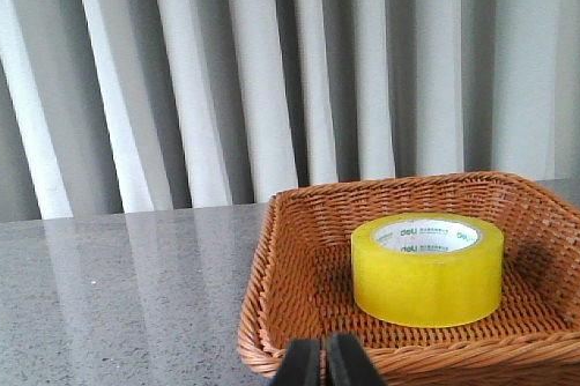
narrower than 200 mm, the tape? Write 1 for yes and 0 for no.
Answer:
1
